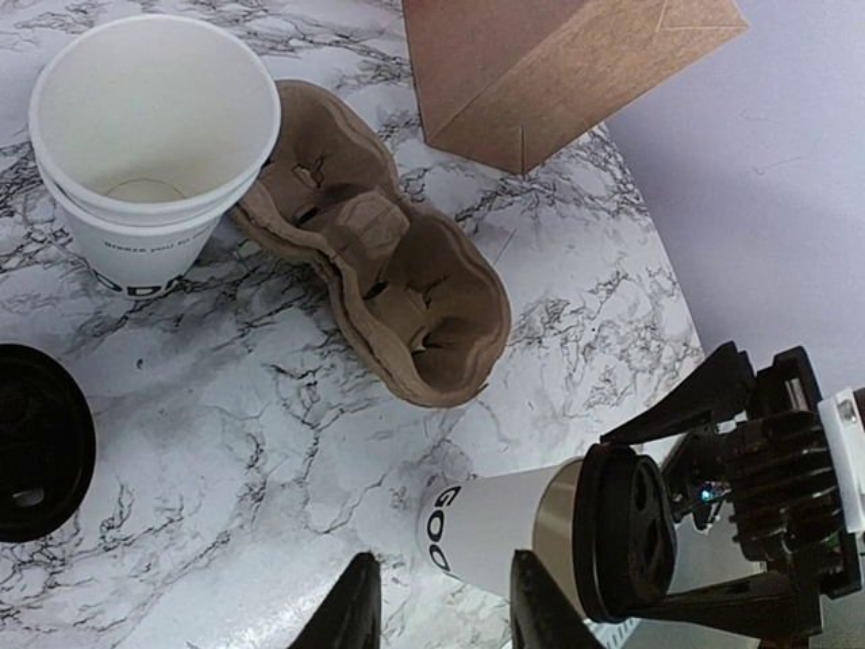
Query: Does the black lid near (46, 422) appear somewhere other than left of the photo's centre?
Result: no
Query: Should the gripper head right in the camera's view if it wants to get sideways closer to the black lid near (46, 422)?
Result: no
